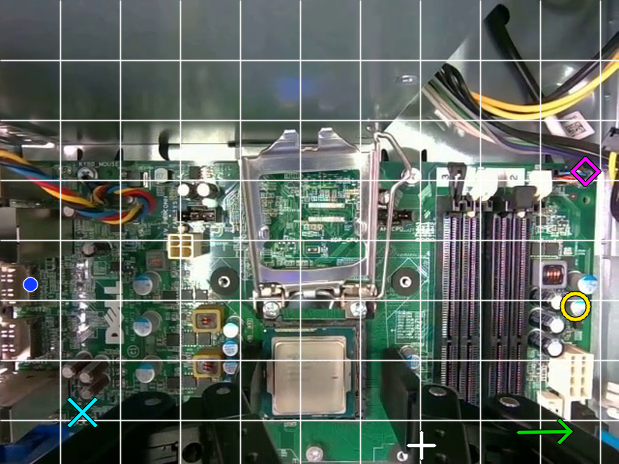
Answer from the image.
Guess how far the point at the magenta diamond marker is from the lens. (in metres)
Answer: 0.151 m
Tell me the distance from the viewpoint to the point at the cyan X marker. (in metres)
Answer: 0.162 m
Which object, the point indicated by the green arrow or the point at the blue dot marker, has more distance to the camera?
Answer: The point at the blue dot marker
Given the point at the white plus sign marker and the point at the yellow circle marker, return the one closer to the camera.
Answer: The point at the white plus sign marker
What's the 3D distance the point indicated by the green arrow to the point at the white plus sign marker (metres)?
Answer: 0.038 m
